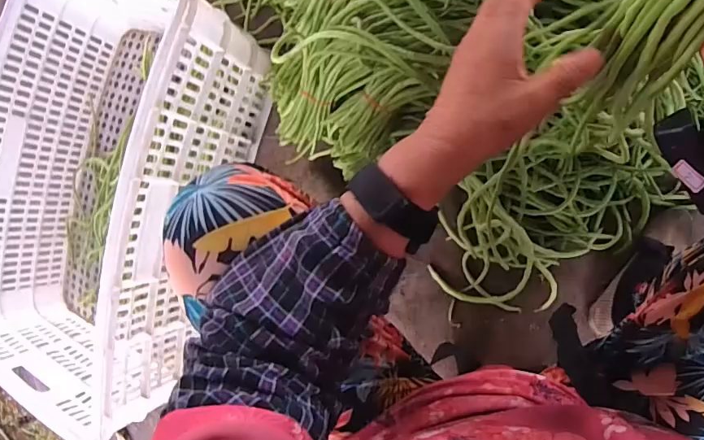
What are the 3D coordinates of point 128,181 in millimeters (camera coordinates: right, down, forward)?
(-263, -39, 535)

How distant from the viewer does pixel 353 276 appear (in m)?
0.30

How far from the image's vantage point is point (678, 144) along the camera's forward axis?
25.9cm

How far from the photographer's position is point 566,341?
482mm

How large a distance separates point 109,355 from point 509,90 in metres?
0.57

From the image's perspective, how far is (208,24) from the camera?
602 mm

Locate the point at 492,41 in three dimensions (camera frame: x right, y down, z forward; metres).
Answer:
(0.081, -0.109, 0.281)

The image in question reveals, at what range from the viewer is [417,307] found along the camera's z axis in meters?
0.76

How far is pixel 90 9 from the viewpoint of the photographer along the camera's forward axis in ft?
2.60

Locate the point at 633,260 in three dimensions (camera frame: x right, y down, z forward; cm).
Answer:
(41.4, 6.5, 65.7)

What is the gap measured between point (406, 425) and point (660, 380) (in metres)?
0.22

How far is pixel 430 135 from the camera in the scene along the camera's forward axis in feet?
0.96

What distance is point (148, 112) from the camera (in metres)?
0.53

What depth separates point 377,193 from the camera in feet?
0.97
